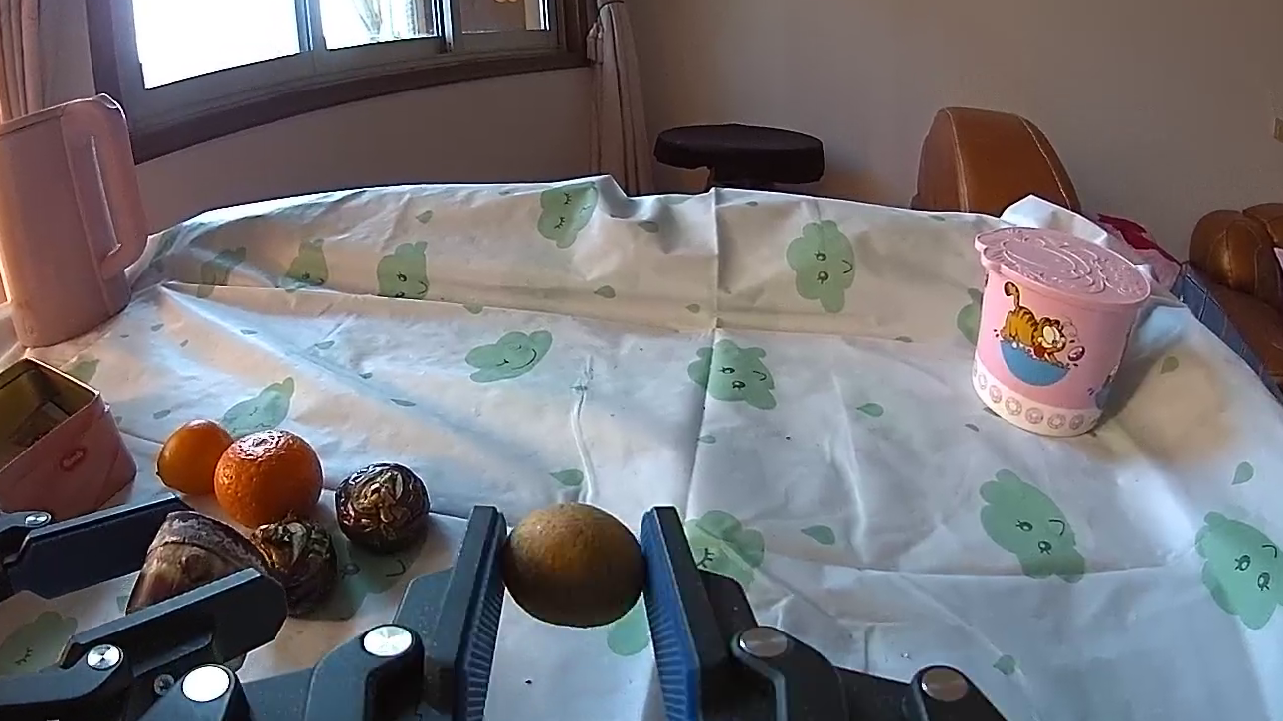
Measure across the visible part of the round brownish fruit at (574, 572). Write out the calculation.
True span ≈ 2.4 cm
Edge pixels: (574, 503), (574, 628)
Span in the image = 628 - 503 = 125 px
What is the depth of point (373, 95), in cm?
148.6
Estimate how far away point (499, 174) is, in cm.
197.4
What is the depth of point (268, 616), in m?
0.12
